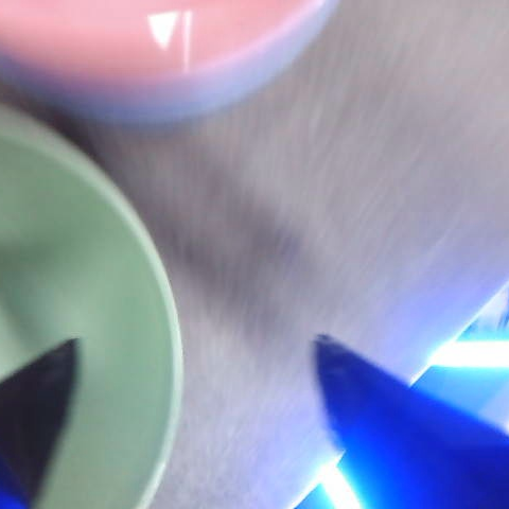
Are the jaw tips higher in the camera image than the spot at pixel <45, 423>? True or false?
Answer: True
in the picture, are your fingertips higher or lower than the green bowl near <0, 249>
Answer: Lower
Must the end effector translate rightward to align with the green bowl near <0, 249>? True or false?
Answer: False
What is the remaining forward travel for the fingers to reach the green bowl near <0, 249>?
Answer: ~7.7 centimeters
